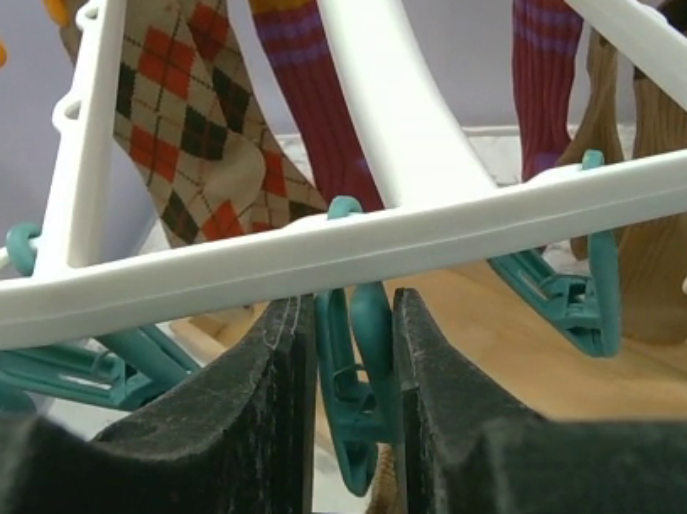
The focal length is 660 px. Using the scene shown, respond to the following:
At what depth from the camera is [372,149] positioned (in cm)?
14.6

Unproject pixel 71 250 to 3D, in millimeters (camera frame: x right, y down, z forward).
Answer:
(-52, -1, 130)

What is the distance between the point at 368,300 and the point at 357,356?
15 mm

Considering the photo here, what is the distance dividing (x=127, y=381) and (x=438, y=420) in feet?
0.36

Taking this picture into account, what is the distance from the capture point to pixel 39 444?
0.113 feet

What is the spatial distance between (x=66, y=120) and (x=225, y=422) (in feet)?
0.38

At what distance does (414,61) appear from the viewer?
0.16m

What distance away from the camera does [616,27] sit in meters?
0.19

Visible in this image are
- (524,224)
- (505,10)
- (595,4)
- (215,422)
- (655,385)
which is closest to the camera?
(215,422)

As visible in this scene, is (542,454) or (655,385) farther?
(655,385)

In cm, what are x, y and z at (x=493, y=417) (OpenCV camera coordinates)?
(1.8, 1.9, 7.8)

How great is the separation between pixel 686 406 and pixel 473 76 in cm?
43.9

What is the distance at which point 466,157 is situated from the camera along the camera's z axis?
0.14 metres

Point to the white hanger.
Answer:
[510, 208]

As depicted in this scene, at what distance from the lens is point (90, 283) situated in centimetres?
11.5

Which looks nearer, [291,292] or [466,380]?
[466,380]

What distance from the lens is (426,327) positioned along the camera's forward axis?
116 mm

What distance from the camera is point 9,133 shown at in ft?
2.42
